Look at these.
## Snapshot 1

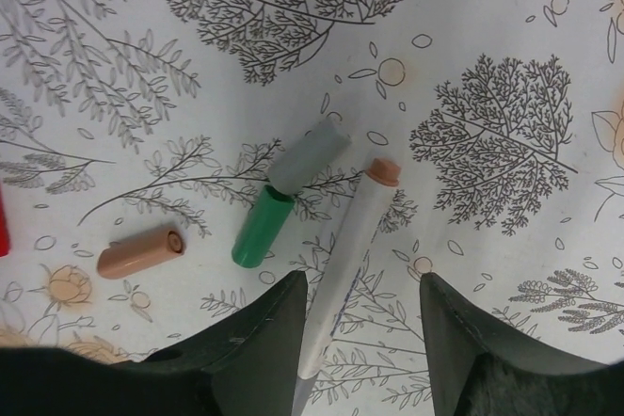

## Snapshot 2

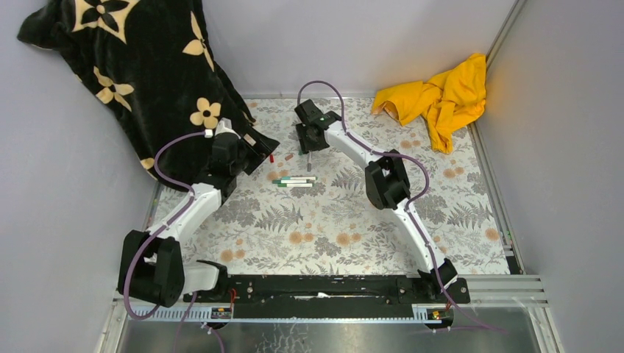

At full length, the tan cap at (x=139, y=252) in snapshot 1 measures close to 33 mm.
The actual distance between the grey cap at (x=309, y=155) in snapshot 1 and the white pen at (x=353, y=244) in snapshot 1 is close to 39 mm.
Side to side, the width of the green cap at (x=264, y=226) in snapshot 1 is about 13 mm.
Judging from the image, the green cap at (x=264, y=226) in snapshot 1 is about 32 mm long.
